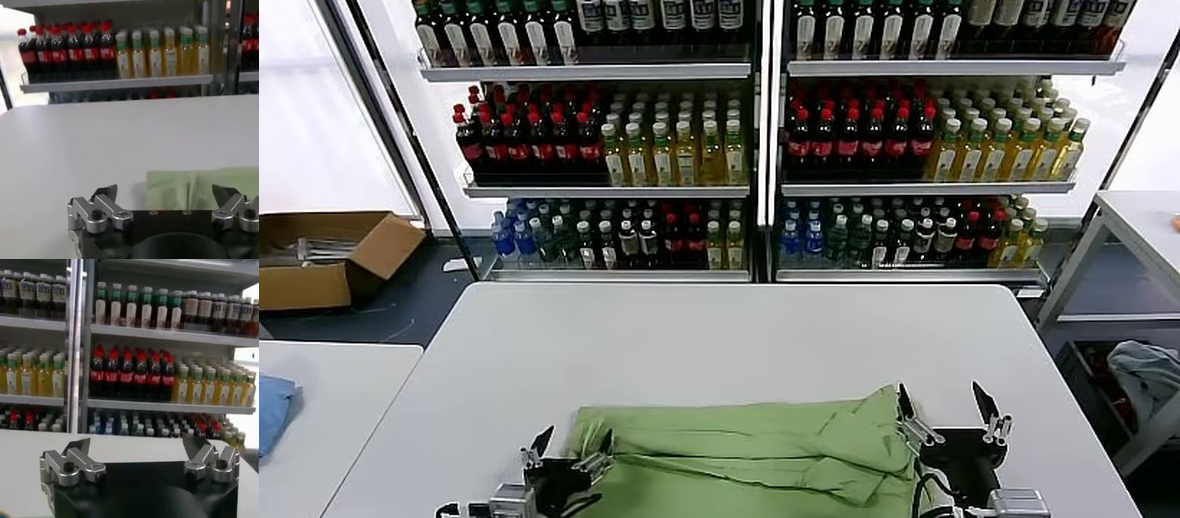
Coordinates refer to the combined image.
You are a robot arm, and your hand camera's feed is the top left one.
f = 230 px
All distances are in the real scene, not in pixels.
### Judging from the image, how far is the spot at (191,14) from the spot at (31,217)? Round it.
131 cm

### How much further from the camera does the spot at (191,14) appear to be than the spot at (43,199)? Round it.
98 cm

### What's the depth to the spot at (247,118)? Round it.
42 cm

